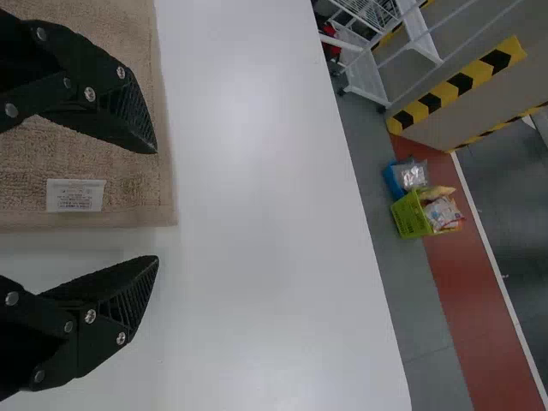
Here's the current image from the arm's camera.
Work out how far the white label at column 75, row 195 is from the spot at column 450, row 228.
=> 185.9 centimeters
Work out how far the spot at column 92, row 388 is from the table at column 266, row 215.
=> 15.9 centimeters
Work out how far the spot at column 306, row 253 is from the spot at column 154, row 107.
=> 16.5 centimeters
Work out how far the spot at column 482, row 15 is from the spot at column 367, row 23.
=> 62.3 centimeters
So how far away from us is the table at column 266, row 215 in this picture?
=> 27.4 centimeters
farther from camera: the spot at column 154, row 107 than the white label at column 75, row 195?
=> yep
